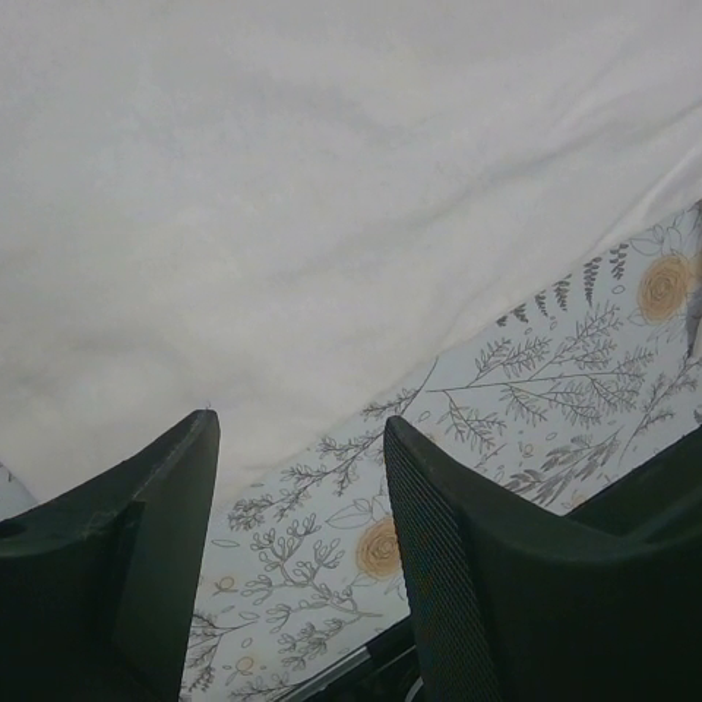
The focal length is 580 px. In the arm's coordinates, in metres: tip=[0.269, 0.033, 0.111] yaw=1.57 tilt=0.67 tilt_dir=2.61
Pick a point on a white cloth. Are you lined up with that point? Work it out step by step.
White cloth: pixel (132, 212)
Spot straight below the gripper: (210, 332)
Offset right in the picture ≈ -0.027 m
Offset up in the picture ≈ 0.049 m
Picture right, in the arm's axes = (cos(yaw), sin(yaw)) = (cos(1.57), sin(1.57)) = (0.001, 1.000)
Picture up, in the arm's axes = (-sin(yaw), cos(yaw)) = (-1.000, 0.001)
Move = offset right × picture right + offset up × picture up = -0.027 × (0.001, 1.000) + 0.049 × (-1.000, 0.001) = (-0.049, -0.027) m
Goal = tip + move = (0.269, 0.033) + (-0.049, -0.027) = (0.220, 0.006) m
Distance to move = √((-0.049)² + (-0.027)²) = 0.056 m
Lined up (within 0.02 m)? 0.056 ≥ 0.02, so no
